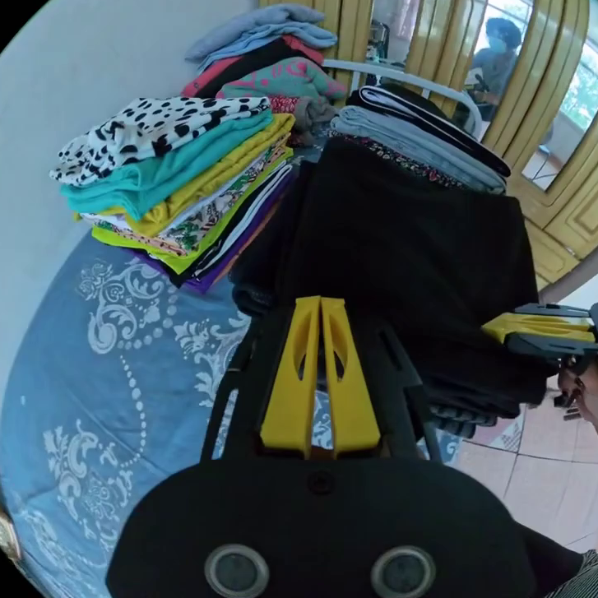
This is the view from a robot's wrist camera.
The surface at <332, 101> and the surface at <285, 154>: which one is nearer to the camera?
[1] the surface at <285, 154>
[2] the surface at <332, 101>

1

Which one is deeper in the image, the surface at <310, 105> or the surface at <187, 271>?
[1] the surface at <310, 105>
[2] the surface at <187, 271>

1

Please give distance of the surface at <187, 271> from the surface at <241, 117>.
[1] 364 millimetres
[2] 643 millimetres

1

